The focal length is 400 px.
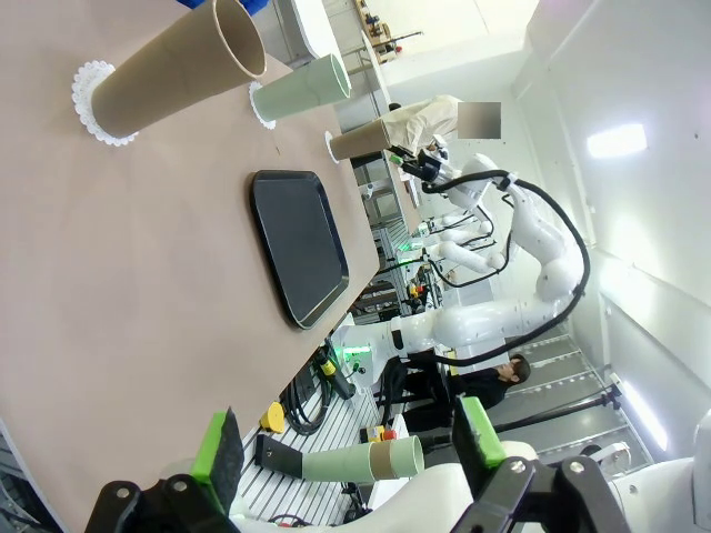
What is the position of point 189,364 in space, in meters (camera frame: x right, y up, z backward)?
(-0.155, -0.088, -0.368)

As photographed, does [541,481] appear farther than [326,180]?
No

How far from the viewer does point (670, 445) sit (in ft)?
9.15

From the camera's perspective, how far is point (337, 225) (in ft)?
3.35

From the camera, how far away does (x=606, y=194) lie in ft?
11.95

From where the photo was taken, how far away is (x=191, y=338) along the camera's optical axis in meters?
0.38

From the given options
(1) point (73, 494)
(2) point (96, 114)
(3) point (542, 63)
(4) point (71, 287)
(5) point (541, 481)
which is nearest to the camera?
(5) point (541, 481)

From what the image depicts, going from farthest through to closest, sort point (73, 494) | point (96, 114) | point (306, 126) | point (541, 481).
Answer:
point (306, 126)
point (96, 114)
point (73, 494)
point (541, 481)

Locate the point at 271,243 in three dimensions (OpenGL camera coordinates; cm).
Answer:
(-11.8, 4.8, -61.5)

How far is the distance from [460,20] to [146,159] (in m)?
5.05

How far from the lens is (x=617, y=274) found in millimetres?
3718

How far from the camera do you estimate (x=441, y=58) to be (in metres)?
4.37

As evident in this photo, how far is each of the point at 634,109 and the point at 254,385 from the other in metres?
3.87

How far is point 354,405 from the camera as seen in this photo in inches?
43.59

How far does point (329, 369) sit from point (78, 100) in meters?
0.78

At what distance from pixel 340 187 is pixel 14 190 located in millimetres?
979

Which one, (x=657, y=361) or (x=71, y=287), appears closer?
(x=71, y=287)

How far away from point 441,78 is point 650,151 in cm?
272.6

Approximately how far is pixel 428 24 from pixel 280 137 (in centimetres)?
450.9

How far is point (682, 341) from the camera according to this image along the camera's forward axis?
2.65 meters

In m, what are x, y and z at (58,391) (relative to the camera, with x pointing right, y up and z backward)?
(-0.201, -0.081, -0.220)

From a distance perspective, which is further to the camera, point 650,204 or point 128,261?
point 650,204

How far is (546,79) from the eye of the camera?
13.825 ft
